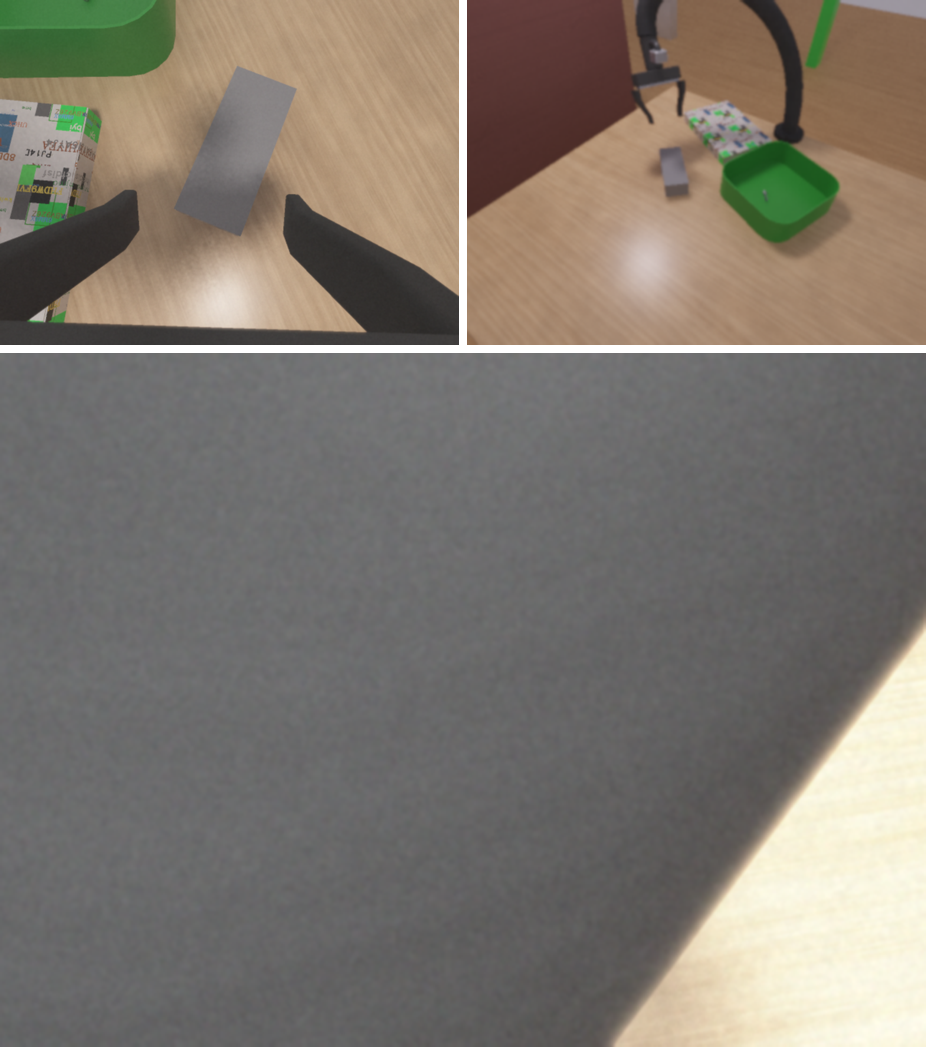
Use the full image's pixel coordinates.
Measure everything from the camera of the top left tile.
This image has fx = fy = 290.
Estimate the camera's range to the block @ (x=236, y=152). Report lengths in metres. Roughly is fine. Somewhere near 0.24 m.
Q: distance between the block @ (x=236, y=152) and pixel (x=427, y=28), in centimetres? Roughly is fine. I'd say 27 cm.
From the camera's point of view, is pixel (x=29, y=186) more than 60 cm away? no
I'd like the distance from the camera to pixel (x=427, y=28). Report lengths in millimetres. Estimated at 321 mm.
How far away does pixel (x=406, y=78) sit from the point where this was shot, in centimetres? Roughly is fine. It's about 31 cm away.
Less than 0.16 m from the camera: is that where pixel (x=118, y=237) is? yes
